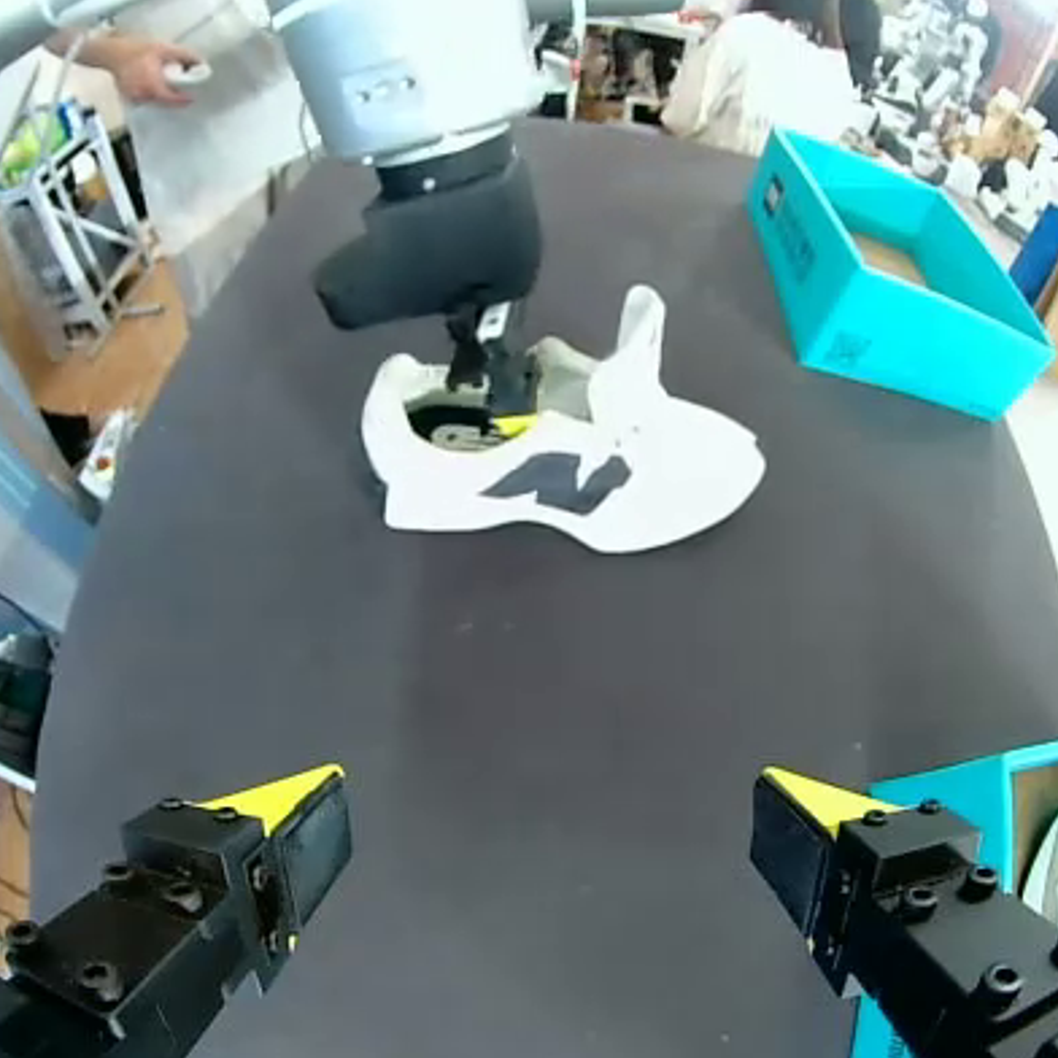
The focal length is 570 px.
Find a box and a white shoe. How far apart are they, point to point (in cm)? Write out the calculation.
Box: pixel (943, 333), depth ≈ 43.7 cm
White shoe: pixel (627, 468), depth ≈ 36.7 cm
Difference in the image plane ≈ 38.4 cm
Depth difference = 43.7 − 36.7 = 7.0 cm
Straight-line distance = √(difference in the image plane² + depth difference²) = √(38.4² + 7.0²) = 39.0 cm
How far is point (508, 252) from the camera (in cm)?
21.7
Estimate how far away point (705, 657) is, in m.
0.39
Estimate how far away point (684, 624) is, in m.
0.40
